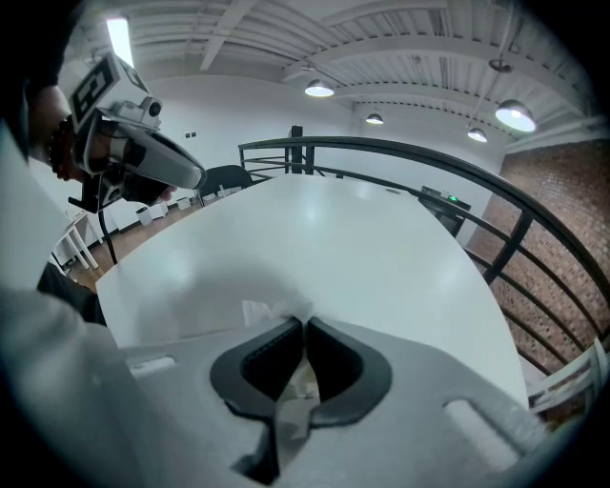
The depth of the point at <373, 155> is 4404 millimetres.
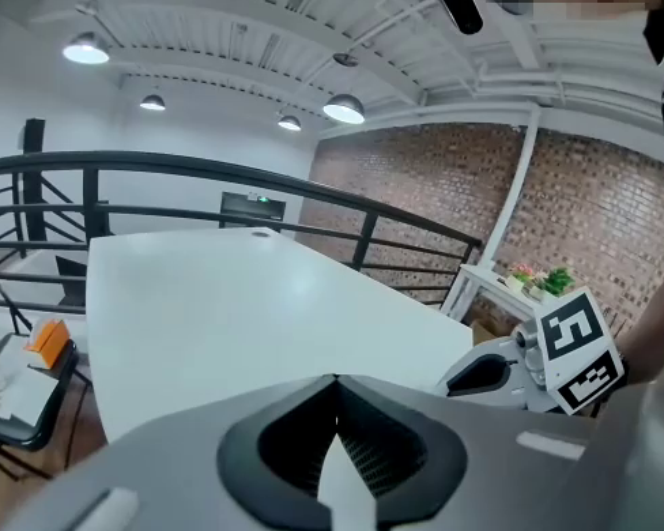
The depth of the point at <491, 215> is 1875 millimetres.
